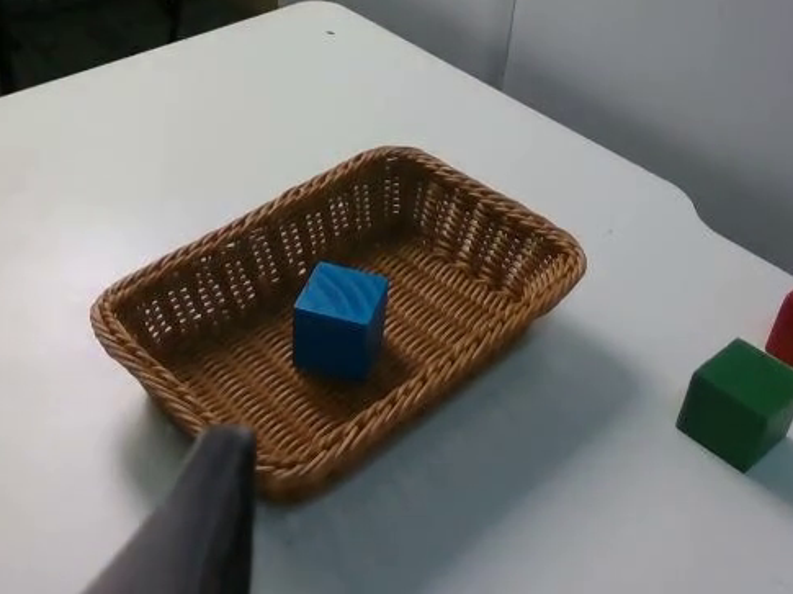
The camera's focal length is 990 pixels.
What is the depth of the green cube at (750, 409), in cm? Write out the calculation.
Real size ≈ 6.9 cm
Opposite edges: (694, 372), (786, 433)
Apparent size = √((786 − 694)² + (433 − 372)²) = 110 px
Distance from the camera = focal length × real size / apparent size = 990 × 6.9 / 110 = 62.1 cm
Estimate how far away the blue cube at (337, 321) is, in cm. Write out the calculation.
Real size ≈ 7.2 cm
Opposite edges: (332, 377), (344, 266)
Apparent size = √((344 − 332)² + (377 − 266)²) = 112 px
Distance from the camera = focal length × real size / apparent size = 990 × 7.2 / 112 = 63.6 cm
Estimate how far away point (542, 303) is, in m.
0.63
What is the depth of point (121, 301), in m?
0.63
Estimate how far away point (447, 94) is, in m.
0.97
